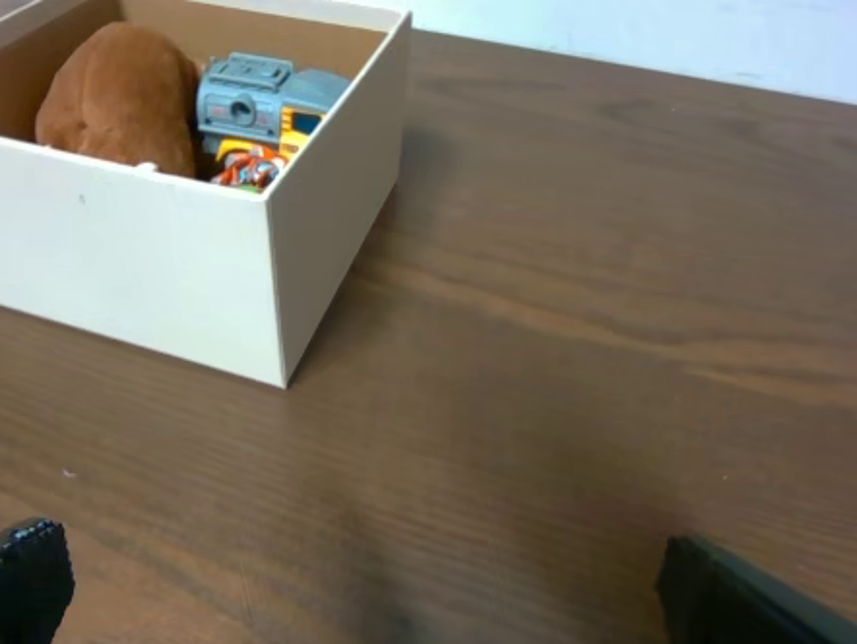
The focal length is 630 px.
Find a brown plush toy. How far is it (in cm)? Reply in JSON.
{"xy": [117, 117], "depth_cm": 31.0}
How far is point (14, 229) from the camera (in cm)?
26.0
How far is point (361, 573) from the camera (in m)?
0.228
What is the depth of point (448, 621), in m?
0.218
